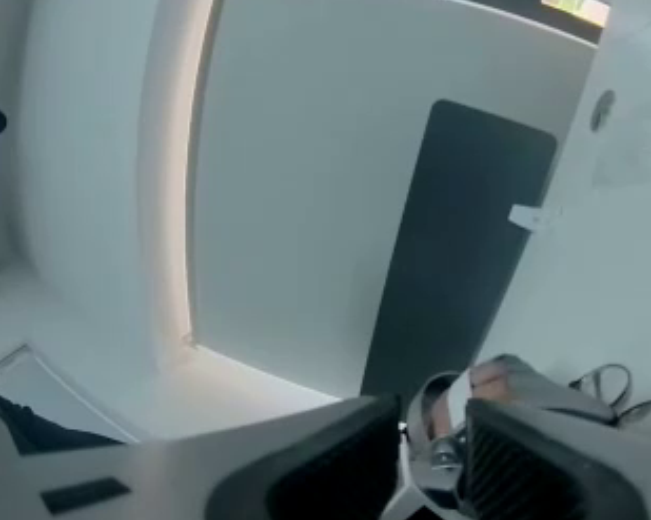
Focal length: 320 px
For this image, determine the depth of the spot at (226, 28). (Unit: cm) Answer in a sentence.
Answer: From the lens, the spot at (226, 28) is about 80.5 cm away.
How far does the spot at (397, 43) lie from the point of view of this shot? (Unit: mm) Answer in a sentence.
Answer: The camera is separated from the spot at (397, 43) by 645 mm.
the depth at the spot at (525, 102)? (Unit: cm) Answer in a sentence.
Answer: From the lens, the spot at (525, 102) is about 57.0 cm away.
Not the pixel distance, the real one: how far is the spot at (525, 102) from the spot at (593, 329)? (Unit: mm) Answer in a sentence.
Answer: The direct distance between the spot at (525, 102) and the spot at (593, 329) works out to 575 mm.
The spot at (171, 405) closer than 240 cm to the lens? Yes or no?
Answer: yes
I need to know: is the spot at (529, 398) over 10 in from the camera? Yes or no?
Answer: no
